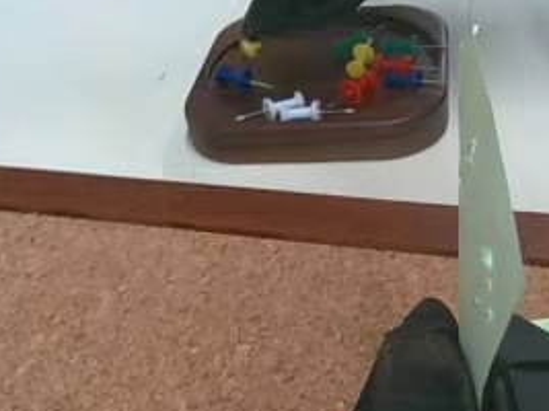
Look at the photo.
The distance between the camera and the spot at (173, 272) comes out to 207 millimetres.
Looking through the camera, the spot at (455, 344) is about 80 millimetres away.
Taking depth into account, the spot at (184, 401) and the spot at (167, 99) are 160 millimetres apart.
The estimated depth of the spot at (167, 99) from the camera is 309 millimetres.
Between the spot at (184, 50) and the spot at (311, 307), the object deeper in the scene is the spot at (184, 50).
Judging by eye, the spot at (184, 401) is 172 millimetres from the camera.
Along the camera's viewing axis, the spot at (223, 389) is 173 millimetres out.
